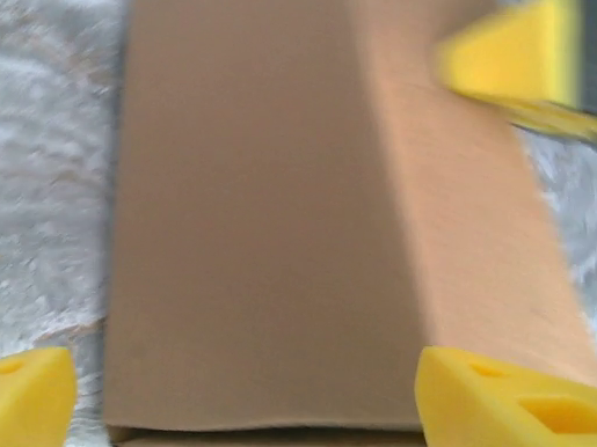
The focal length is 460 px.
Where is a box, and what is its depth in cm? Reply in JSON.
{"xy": [303, 213], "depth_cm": 15.6}
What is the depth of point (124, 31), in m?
0.321
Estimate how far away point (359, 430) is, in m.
0.135
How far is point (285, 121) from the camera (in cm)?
17.1
